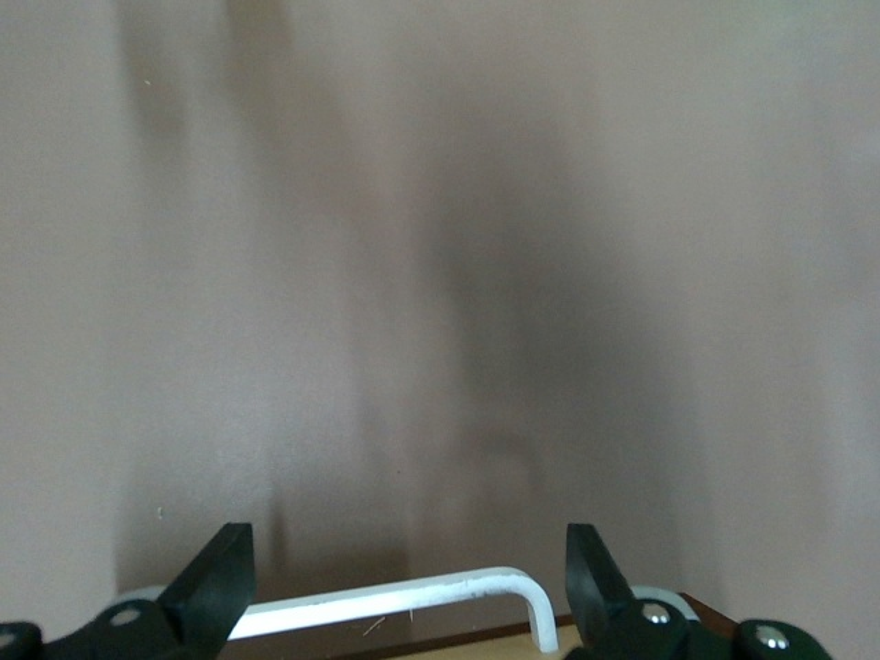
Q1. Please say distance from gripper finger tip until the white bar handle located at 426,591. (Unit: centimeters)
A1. ~7.0 centimeters

